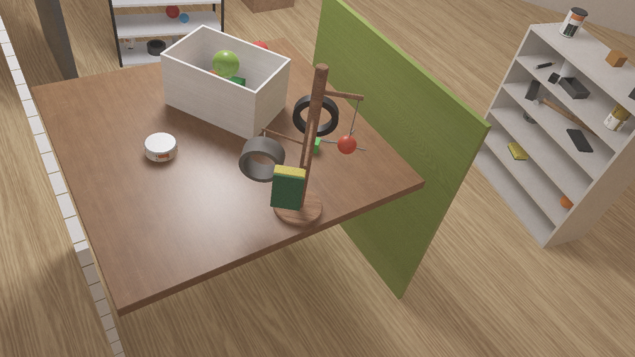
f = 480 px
> Along the viewing direction, how far away is the ball located at (346, 144)? Tell me briefly.
Roughly 1.04 m from the viewpoint.
> Along the viewing direction, how far away is the spot at pixel (300, 129)? Tell me briefly.
Roughly 1.14 m from the viewpoint.
> Along the viewing direction, how far away is the sponge located at (287, 187)? Tell me briefly.
Roughly 0.91 m from the viewpoint.
> Along the viewing direction, how far away is the can located at (160, 147)? Tell me briefly.
Roughly 1.26 m from the viewpoint.
> Along the viewing direction, how far away is the spot at pixel (166, 83)? Tell me briefly.
Roughly 1.38 m from the viewpoint.
> Along the viewing direction, how far away is the spot at pixel (341, 105)? Tell me briefly.
Roughly 1.55 m from the viewpoint.
> what is distance of the spot at pixel (324, 57) to the camera
Answer in a sentence.
It's about 1.89 m away.
> For this image, is the spot at pixel (48, 182) less than 5 m away from the camera?
yes
